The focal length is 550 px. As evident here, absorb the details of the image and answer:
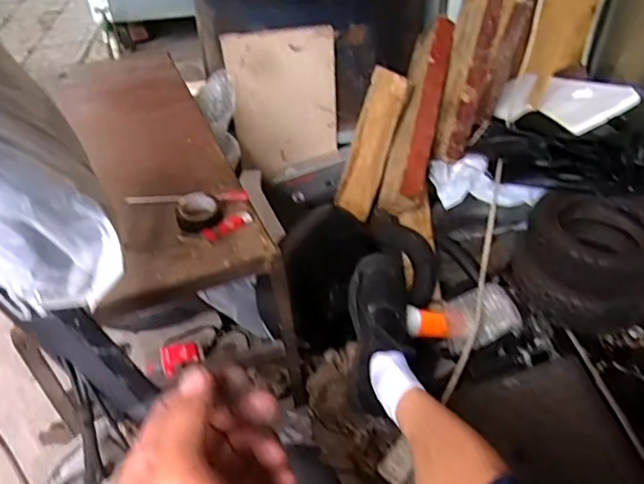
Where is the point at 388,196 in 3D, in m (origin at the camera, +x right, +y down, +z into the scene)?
(0.141, -0.098, 1.184)

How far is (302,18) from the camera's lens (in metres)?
1.18

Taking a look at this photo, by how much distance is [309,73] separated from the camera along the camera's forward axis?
1216mm

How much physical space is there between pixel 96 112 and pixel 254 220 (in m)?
0.50

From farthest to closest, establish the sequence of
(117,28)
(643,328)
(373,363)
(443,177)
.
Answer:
(117,28)
(443,177)
(643,328)
(373,363)

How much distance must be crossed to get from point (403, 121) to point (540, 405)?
646 millimetres

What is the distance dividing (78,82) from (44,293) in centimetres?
92.3

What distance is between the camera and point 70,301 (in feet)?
1.47

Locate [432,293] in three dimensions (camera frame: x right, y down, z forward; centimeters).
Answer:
(22.3, 10.5, 111.1)

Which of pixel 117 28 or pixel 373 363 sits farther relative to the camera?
pixel 117 28

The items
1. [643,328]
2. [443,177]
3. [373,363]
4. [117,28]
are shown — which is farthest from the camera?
[117,28]

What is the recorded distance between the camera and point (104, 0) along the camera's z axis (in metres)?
1.63

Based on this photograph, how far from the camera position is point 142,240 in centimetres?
79.3

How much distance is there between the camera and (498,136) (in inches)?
43.67

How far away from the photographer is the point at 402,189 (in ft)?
3.86

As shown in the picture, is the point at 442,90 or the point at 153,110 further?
the point at 442,90

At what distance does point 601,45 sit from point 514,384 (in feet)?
2.90

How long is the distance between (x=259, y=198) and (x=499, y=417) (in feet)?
2.13

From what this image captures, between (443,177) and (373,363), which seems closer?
(373,363)

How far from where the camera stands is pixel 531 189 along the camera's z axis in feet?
3.68

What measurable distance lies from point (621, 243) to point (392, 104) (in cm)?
55.2

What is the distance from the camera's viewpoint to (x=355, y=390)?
3.166 feet

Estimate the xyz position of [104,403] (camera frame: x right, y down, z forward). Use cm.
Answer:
(-22.9, 17.0, 57.9)
